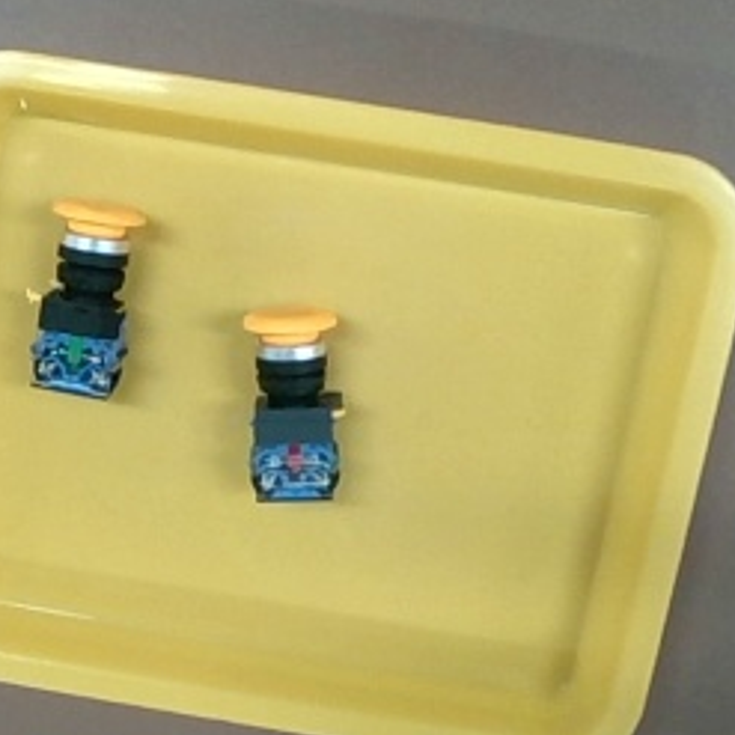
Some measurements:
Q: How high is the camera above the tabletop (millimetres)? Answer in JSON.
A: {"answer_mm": 492}
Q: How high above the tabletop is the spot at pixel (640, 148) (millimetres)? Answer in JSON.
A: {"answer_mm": 26}
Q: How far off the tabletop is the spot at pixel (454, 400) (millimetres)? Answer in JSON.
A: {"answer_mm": 0}
